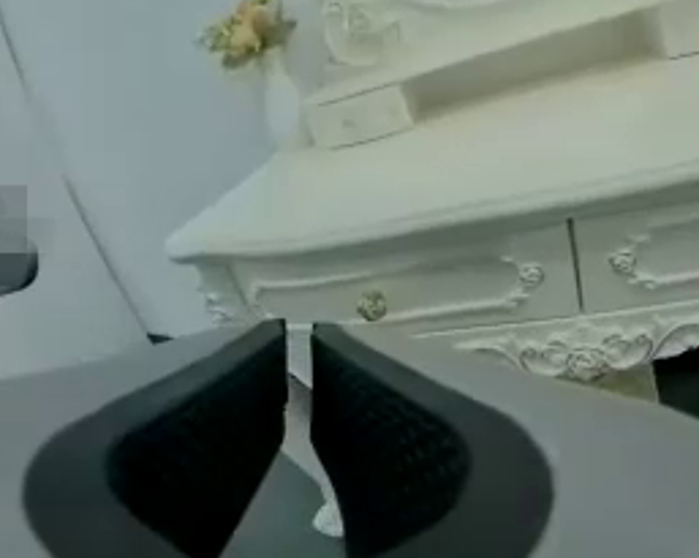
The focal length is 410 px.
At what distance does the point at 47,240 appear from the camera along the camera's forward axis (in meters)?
1.248

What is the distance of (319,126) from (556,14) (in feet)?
1.345

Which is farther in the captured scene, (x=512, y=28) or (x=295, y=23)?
(x=295, y=23)

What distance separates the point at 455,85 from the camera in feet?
1.870

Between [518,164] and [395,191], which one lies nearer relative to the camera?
[518,164]

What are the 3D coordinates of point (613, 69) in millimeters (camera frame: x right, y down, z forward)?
(380, -261, 480)

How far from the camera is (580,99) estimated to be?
0.452 meters

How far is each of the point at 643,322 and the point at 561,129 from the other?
0.215 metres

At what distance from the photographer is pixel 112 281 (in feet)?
4.878

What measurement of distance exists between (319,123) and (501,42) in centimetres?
31.1

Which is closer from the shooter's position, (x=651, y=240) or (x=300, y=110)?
(x=651, y=240)

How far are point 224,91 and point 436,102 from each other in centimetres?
49.5

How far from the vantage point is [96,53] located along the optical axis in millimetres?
877

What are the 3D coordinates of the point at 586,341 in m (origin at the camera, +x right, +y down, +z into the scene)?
(0.239, 0.075, 0.419)

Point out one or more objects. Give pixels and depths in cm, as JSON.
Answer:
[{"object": "table", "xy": [626, 153], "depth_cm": 32.3}]

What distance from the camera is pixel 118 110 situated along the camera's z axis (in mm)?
971

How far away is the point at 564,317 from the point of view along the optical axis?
41.8cm

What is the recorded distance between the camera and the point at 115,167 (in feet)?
3.654
